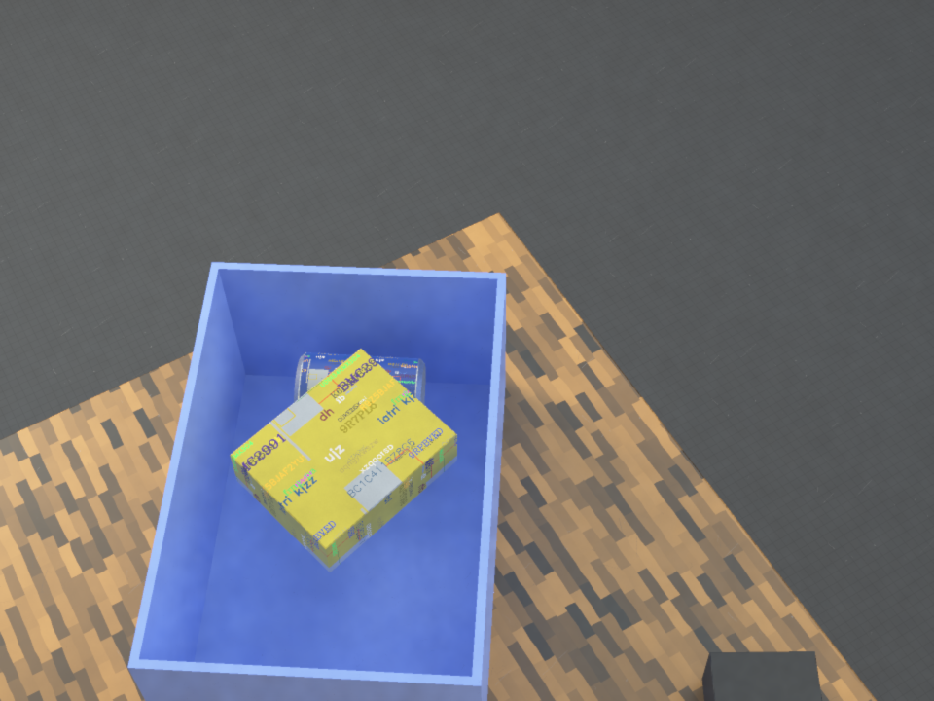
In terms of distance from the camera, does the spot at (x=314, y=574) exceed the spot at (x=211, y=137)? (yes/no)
no

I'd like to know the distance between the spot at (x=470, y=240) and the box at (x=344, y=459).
About 0.41 m.

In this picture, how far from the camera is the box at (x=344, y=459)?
I'd estimate 1.17 m.

